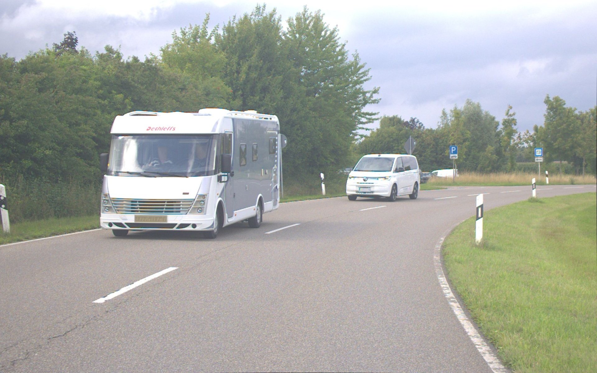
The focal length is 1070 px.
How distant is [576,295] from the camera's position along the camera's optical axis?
1313 centimetres

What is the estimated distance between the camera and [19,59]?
30.0 meters

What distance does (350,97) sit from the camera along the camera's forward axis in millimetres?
55324

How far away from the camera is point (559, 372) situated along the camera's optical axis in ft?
25.4

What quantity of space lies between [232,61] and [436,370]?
3809 cm

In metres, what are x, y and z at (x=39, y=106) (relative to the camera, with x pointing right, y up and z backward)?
(-6.92, 2.05, -28.74)

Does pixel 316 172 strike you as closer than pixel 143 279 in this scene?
No

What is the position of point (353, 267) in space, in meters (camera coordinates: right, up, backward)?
(0.85, -1.25, -15.90)

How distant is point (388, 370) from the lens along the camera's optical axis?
316 inches

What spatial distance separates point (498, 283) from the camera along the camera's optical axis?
535 inches

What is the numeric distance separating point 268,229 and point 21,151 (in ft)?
24.5

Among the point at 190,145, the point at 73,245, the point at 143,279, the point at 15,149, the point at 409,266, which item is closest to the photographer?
the point at 143,279

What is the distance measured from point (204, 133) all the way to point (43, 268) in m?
7.51

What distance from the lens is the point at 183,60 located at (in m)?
45.2

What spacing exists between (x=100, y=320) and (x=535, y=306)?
4631mm

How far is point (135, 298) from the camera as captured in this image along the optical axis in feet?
38.6

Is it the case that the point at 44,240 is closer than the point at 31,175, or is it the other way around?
the point at 44,240

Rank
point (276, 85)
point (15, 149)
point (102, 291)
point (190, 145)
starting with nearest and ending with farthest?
1. point (102, 291)
2. point (190, 145)
3. point (15, 149)
4. point (276, 85)

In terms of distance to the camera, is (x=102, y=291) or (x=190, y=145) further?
(x=190, y=145)

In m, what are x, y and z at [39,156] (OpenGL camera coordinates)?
(-7.13, 0.74, -29.60)

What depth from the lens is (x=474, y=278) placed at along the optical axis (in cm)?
1396

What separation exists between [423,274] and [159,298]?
184 inches

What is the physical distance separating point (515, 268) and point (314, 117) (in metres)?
35.6
